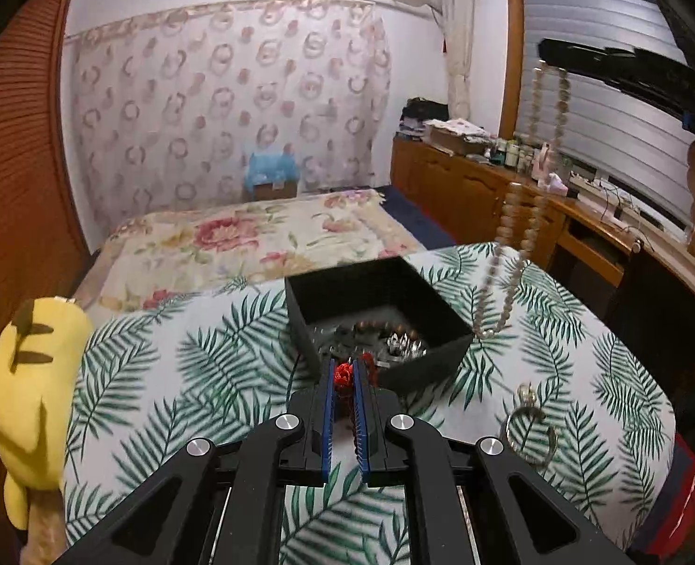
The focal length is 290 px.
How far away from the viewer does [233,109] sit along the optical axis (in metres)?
1.565

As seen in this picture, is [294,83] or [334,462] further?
[294,83]

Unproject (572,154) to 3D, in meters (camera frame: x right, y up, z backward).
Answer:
(1.361, 0.791, -1.217)

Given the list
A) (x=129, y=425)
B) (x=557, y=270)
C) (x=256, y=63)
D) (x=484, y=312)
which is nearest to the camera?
(x=129, y=425)

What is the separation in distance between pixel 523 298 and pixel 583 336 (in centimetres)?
11.1

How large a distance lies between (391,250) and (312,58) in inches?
62.34

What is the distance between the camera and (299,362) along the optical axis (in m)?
0.256

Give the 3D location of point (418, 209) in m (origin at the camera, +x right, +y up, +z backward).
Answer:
(0.337, 0.348, -1.322)

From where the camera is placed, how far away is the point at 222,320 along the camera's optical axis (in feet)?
0.950

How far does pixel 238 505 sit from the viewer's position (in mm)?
45

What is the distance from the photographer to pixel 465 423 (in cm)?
20.9

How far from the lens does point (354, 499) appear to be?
6.21 inches

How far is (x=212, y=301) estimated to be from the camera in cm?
31.2

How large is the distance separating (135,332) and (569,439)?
0.469 meters

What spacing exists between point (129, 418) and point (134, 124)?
6.557 ft

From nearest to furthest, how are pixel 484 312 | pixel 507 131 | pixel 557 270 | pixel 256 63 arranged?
pixel 484 312 → pixel 557 270 → pixel 256 63 → pixel 507 131

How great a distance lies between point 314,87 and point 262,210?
44.90 inches

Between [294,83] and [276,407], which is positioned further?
[294,83]

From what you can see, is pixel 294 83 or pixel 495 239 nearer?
pixel 495 239

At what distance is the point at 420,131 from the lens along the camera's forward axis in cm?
189.9

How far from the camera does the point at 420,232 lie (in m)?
1.152

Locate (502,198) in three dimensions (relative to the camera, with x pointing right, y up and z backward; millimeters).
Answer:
(833, 459, -1352)

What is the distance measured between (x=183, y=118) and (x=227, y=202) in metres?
0.715
